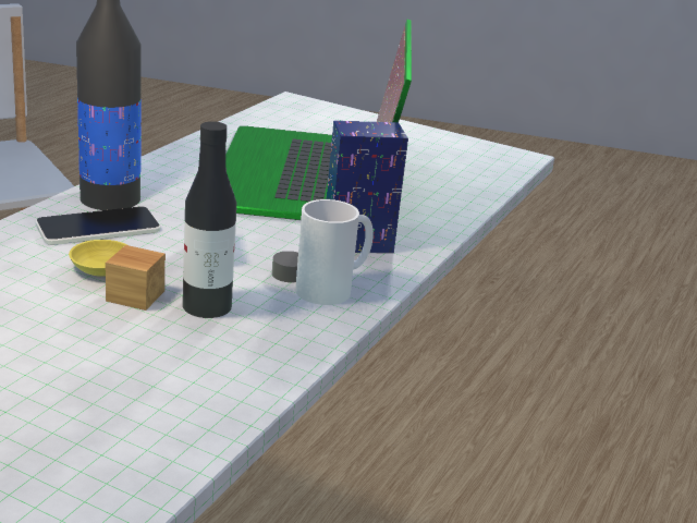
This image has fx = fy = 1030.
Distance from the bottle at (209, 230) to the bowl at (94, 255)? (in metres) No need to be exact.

0.2 m

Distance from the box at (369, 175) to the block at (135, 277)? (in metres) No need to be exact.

0.4 m

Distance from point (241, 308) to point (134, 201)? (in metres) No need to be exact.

0.3 m

